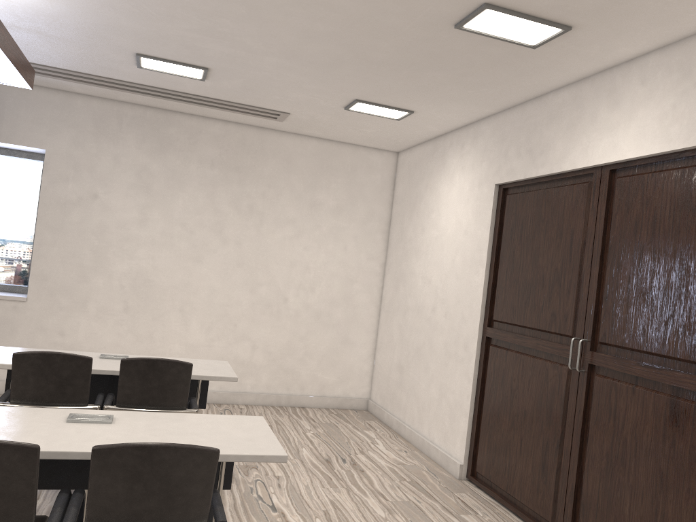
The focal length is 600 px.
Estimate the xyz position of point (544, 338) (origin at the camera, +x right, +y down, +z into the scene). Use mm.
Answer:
(1324, 522, 4055)

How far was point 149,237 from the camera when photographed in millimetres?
6054

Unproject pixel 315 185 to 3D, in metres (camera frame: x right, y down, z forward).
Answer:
(-0.35, -0.82, 6.56)

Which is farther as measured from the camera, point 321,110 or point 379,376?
point 379,376

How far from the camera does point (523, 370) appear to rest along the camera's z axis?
4.21 meters

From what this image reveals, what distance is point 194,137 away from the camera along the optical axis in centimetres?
617

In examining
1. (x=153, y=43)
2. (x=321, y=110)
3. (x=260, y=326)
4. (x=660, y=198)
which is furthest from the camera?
(x=260, y=326)

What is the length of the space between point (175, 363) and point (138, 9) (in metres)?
2.11

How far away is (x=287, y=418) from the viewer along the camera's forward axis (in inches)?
236

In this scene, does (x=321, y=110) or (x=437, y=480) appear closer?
(x=437, y=480)

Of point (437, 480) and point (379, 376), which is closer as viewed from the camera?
point (437, 480)

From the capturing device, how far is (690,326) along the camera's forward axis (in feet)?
9.72

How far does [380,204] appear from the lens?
6.80 metres

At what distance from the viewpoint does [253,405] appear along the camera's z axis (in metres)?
6.37

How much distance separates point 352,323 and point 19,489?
507 cm

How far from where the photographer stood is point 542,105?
14.0 feet

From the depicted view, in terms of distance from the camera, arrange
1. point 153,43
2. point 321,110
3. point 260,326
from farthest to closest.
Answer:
point 260,326 → point 321,110 → point 153,43

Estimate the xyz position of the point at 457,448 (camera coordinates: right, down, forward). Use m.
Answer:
(0.88, 1.51, 4.84)

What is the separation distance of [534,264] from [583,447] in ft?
4.15

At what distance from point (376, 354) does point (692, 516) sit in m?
4.16

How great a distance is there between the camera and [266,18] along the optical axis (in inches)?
138

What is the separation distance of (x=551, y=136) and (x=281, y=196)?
123 inches

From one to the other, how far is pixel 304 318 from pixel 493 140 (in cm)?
285
